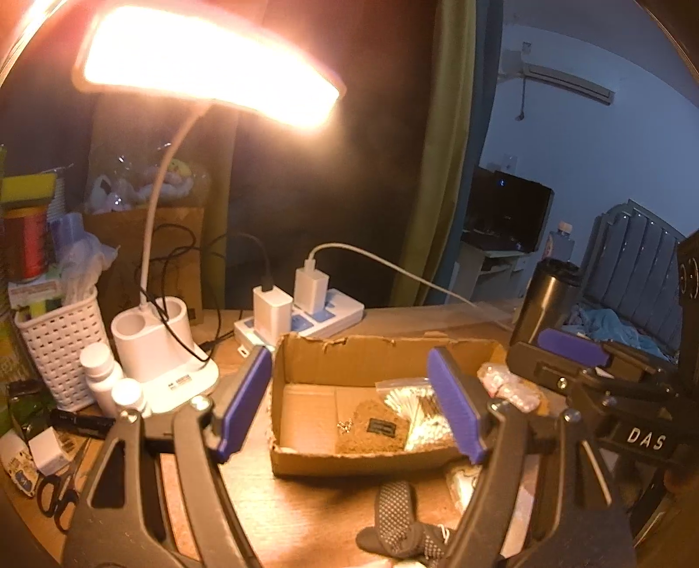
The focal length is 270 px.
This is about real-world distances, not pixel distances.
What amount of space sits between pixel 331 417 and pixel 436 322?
283 mm

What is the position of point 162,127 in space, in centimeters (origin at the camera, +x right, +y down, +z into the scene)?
(-25.9, -21.6, 26.0)

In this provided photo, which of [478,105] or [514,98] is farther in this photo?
[514,98]

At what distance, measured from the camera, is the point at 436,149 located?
0.778m

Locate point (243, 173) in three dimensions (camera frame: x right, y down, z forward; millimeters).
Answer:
(-254, -267, 583)

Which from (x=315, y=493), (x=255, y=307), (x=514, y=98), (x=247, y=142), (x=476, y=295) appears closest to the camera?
(x=315, y=493)

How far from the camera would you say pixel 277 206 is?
2.173 feet

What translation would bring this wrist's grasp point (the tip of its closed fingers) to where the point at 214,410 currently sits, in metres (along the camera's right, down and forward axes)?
(-0.042, 0.006, -0.061)

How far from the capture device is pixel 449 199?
0.910 meters

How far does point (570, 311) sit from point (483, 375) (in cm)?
23.9

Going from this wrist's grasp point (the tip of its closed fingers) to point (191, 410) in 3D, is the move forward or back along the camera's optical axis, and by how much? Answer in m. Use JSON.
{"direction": "back", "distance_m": 0.064}

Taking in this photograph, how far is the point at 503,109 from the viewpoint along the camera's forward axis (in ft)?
5.025

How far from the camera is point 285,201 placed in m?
0.671

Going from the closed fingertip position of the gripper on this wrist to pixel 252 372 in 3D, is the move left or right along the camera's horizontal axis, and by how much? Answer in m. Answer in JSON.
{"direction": "left", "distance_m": 0.036}

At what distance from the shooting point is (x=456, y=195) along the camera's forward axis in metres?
0.912

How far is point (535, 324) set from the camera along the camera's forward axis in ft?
1.131

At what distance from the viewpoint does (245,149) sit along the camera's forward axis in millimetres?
562

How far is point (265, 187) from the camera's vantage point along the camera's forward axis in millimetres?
624

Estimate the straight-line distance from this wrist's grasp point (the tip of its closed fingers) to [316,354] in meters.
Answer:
0.141

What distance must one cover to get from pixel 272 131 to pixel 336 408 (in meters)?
0.636

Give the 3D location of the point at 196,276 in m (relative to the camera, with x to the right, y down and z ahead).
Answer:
(-0.196, -0.008, 0.308)

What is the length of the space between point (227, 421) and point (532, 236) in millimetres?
1868

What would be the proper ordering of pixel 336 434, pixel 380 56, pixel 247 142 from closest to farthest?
pixel 336 434
pixel 247 142
pixel 380 56

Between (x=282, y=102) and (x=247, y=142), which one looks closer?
(x=282, y=102)

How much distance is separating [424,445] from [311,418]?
0.366ft

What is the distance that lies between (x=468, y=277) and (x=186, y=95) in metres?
1.257

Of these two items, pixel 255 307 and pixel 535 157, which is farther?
pixel 535 157
